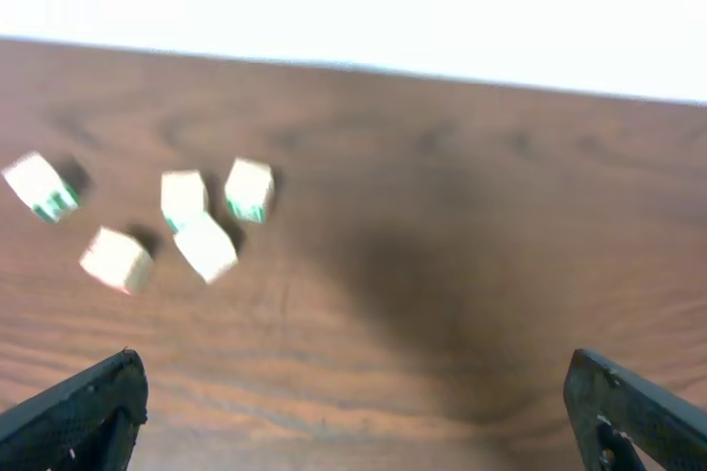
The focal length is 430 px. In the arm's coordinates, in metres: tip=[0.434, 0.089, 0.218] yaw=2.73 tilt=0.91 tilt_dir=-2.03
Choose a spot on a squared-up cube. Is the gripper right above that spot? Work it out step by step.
Squared-up cube: pixel (45, 194)
Going straight down, the gripper lands at: (326, 433)
Error right in the picture ≈ -0.224 m
Error up in the picture ≈ 0.162 m
Picture right, in the arm's axes = (cos(yaw), sin(yaw)) = (cos(2.73), sin(2.73)) = (-0.916, 0.400)
Picture up, in the arm's axes = (-sin(yaw), cos(yaw)) = (-0.400, -0.916)
Move = error right × picture right + error up × picture up = -0.224 × (-0.916, 0.400) + 0.162 × (-0.400, -0.916) = (0.140, -0.238) m
Goal = tip + move = (0.434, 0.089) + (0.140, -0.238) = (0.574, -0.149) m
Length of the move = √(0.140² + (-0.238)²) = 0.276 m
Lined up (within 0.02 m)? 0.276 ≥ 0.02, so no
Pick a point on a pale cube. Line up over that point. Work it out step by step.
Pale cube: pixel (182, 185)
Going straight down, the gripper lands at: (326, 433)
Error right in the picture ≈ -0.123 m
Error up in the picture ≈ 0.180 m
Picture right, in the arm's axes = (cos(yaw), sin(yaw)) = (cos(2.73), sin(2.73)) = (-0.916, 0.400)
Picture up, in the arm's axes = (-sin(yaw), cos(yaw)) = (-0.400, -0.916)
Move = error right × picture right + error up × picture up = -0.123 × (-0.916, 0.400) + 0.180 × (-0.400, -0.916) = (0.041, -0.214) m
Goal = tip + move = (0.434, 0.089) + (0.041, -0.214) = (0.475, -0.125) m
Length of the move = √(0.041² + (-0.214)²) = 0.218 m
Lined up to begin with (within 0.02 m)? 0.218 ≥ 0.02, so no
